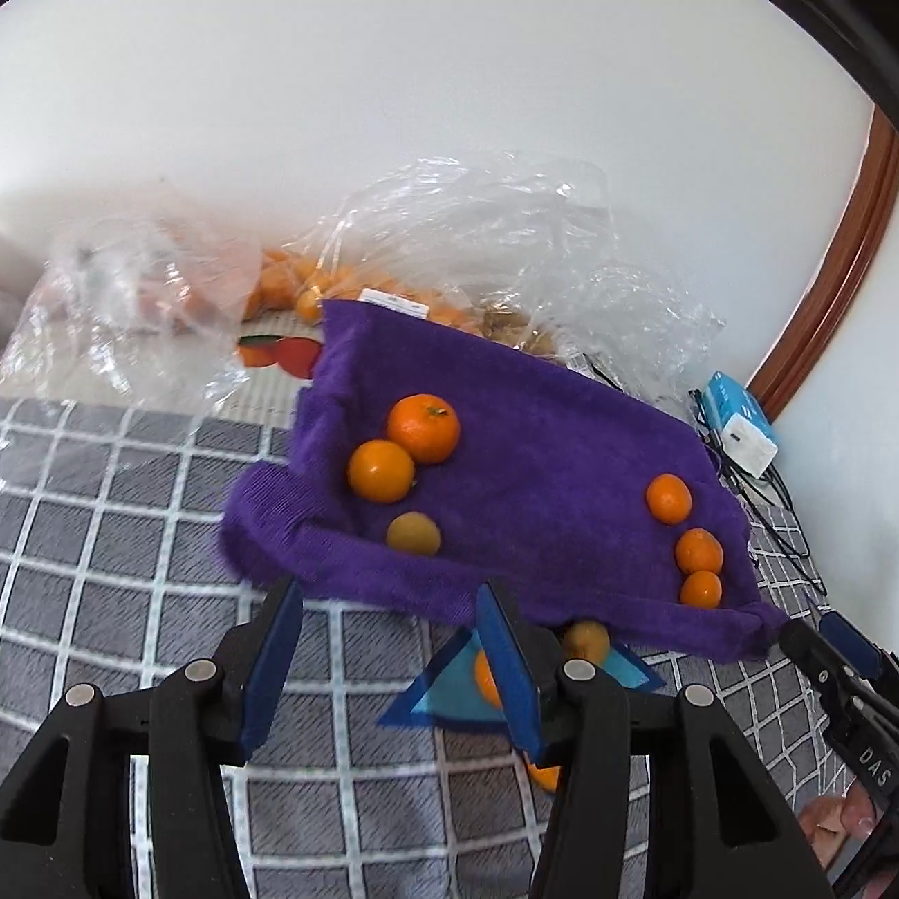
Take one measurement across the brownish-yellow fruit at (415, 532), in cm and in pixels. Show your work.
True size ≈ 2.6 cm
Endpoints: (388, 526), (440, 539)
Size in the image = sqrt((440 - 388)^2 + (539 - 526)^2) = 54 px
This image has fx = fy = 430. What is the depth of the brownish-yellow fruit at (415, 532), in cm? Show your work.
Distance from the camera = focal length * true size / size in the image = 430 * 2.6 / 54 = 20.7 cm
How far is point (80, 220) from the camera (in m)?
0.223
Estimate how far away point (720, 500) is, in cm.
28.1
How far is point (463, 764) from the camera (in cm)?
15.3
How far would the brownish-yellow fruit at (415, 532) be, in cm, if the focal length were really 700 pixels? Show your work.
Distance from the camera = focal length * true size / size in the image = 700 * 2.6 / 54 = 33.7 cm
